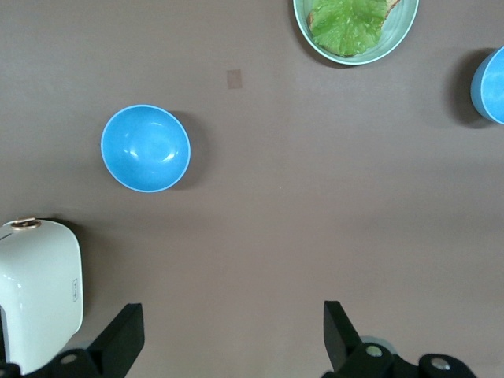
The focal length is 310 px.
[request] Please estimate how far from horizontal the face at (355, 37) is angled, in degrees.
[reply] 9
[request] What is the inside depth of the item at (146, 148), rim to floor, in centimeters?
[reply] 4.8
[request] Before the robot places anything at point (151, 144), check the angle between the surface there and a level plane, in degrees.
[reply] 0
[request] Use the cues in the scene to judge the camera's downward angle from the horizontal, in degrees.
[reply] 78
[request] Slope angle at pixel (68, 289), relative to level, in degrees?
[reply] 86
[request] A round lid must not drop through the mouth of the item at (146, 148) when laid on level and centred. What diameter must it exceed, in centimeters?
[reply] 12.7
